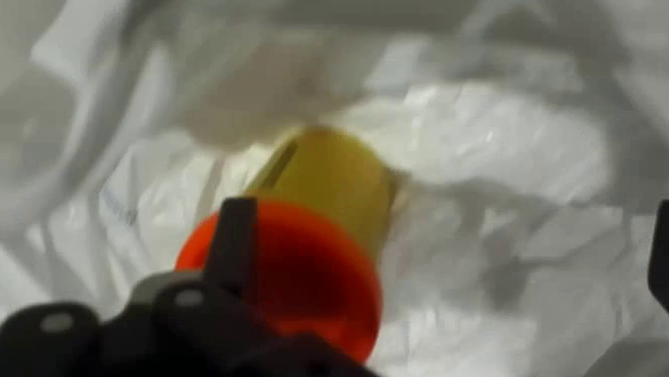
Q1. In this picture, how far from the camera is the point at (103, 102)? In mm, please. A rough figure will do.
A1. 210

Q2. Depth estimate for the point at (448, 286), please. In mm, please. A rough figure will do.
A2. 225

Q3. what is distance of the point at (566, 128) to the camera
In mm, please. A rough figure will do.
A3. 183

